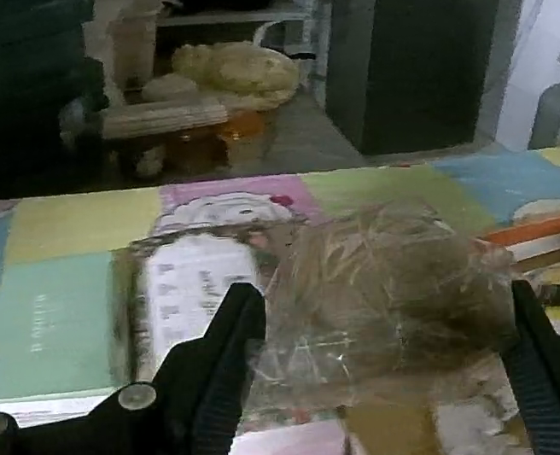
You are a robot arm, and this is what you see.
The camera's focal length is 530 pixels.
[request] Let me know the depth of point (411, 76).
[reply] 200.1 cm.
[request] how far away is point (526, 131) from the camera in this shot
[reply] 212.9 cm.
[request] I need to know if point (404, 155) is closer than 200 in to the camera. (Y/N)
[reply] Y.
